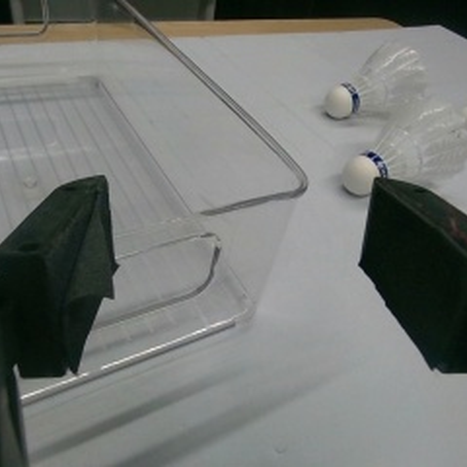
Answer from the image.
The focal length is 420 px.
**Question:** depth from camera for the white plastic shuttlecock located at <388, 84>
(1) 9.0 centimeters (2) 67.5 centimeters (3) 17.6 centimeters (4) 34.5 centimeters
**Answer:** 4

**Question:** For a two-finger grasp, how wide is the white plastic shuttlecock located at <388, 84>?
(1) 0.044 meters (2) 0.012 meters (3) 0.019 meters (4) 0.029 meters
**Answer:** 1

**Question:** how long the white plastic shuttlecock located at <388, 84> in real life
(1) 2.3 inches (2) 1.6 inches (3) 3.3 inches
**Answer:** 3

